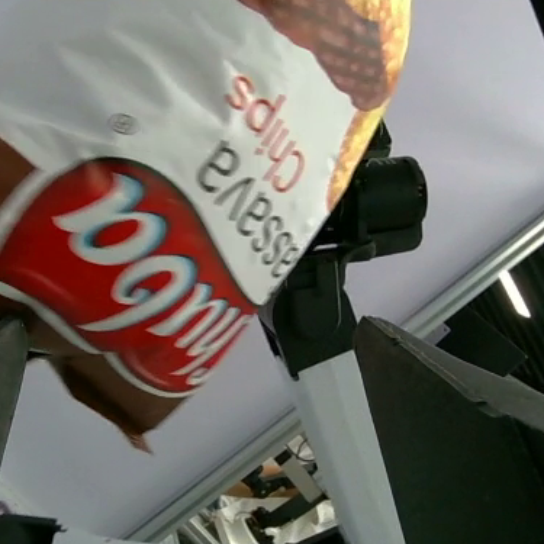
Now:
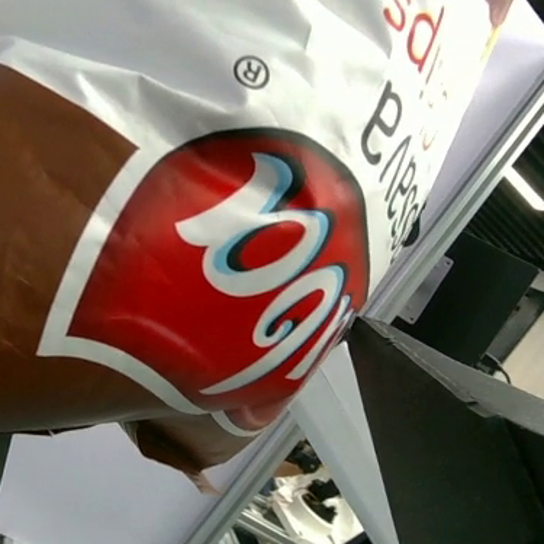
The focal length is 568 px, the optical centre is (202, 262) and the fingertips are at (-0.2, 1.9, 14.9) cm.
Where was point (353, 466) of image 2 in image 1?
[344, 462]
